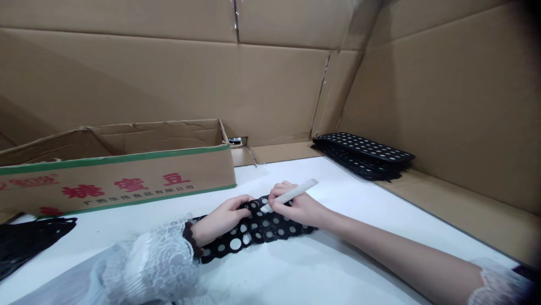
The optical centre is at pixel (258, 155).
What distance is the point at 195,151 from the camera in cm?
25.1

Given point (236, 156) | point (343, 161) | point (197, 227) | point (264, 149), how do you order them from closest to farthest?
point (197, 227) < point (343, 161) < point (236, 156) < point (264, 149)

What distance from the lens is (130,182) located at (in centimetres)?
26.2

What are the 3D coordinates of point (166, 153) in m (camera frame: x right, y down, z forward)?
(-0.165, -0.004, 0.239)

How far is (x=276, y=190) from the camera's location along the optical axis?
243mm

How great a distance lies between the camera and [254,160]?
0.500 m

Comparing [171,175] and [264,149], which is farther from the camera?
[264,149]

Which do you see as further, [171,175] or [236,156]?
[236,156]

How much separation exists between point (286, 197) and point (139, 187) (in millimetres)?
299

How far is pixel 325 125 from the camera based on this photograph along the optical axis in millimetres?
649

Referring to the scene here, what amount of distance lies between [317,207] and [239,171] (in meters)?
0.281

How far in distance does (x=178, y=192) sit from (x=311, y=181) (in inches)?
11.72

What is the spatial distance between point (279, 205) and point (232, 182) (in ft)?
0.551

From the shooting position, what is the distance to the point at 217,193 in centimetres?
33.4

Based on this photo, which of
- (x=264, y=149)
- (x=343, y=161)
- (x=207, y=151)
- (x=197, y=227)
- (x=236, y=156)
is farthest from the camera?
(x=264, y=149)

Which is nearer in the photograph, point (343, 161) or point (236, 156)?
point (343, 161)

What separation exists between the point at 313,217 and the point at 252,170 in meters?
0.269

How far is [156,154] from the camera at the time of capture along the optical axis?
23.5 cm

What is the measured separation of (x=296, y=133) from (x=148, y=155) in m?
0.576

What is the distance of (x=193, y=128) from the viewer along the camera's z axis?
506 mm

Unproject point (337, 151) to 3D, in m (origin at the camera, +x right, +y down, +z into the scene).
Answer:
(0.285, -0.016, 0.482)

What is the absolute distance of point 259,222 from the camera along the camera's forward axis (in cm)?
24.9

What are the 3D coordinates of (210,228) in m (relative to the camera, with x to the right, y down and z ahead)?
(-0.068, 0.139, 0.190)
